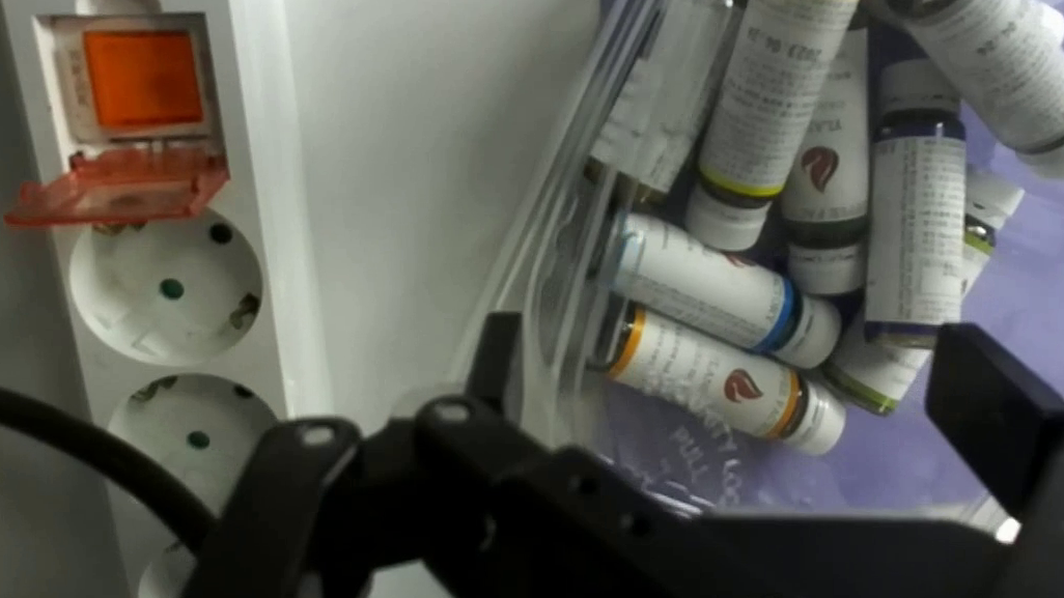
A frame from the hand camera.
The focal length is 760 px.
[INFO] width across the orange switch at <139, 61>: 0.8 inches
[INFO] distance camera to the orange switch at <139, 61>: 6.4 inches
